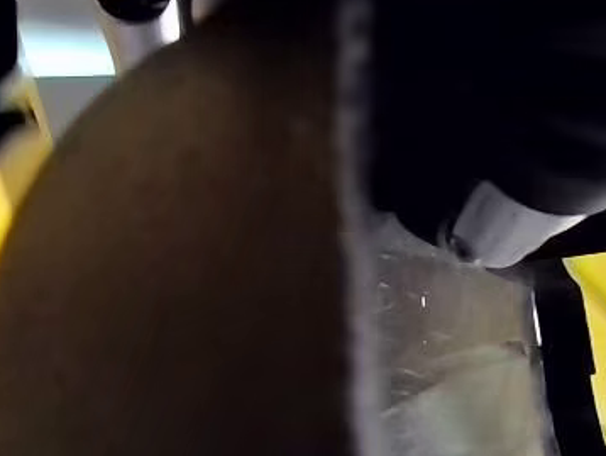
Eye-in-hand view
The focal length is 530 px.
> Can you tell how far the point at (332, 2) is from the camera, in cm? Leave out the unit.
6.6
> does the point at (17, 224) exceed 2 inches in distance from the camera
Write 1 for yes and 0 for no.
1
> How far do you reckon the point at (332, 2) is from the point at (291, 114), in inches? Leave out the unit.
0.5
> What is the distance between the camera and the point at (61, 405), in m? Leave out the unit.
0.061
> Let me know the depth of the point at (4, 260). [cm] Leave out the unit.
7.9
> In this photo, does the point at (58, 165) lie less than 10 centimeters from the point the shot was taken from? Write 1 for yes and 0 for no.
1
